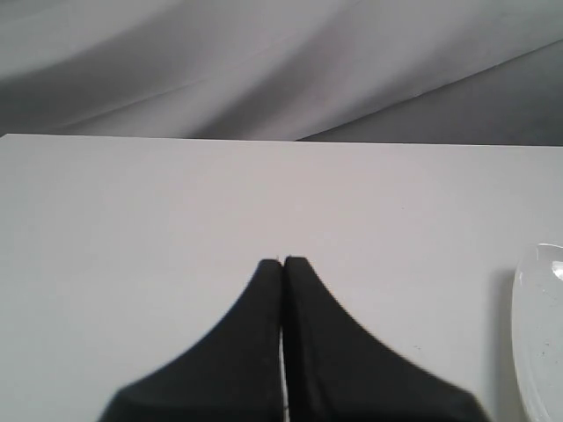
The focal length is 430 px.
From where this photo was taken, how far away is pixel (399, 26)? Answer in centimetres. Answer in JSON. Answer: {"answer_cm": 72}
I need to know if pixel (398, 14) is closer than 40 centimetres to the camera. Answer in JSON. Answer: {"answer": false}
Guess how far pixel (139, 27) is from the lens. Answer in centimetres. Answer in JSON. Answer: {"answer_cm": 75}
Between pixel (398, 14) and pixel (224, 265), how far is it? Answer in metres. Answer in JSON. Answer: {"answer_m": 0.53}
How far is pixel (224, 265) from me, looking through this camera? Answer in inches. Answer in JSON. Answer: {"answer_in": 16}
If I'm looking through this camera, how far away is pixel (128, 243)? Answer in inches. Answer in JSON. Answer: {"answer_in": 17}
